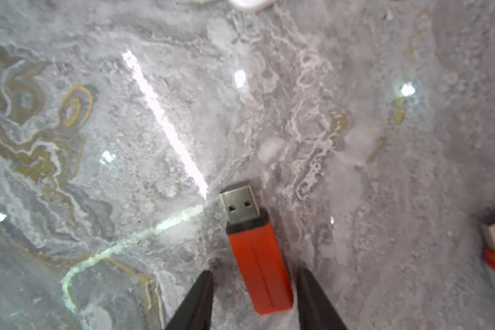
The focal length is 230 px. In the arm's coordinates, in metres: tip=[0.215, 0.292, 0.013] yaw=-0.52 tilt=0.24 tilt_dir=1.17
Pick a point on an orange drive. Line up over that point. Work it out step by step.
Orange drive: pixel (256, 250)
Going straight down, the gripper lands at: (254, 284)
Error right in the image ≈ 0.002 m
Error up in the image ≈ 0.019 m
Image right, in the arm's axes = (cos(yaw), sin(yaw)) = (cos(-0.52), sin(-0.52)) = (0.868, -0.497)
Image up, in the arm's axes = (-sin(yaw), cos(yaw)) = (0.497, 0.868)
Move = error right × image right + error up × image up = 0.002 × (0.868, -0.497) + 0.019 × (0.497, 0.868) = (0.011, 0.015) m
Goal = tip + move = (0.215, 0.292) + (0.011, 0.015) = (0.226, 0.307) m
Length of the move = √(0.011² + 0.015²) = 0.019 m
Lined up already (within 0.02 m)? 0.019 < 0.02, so yes
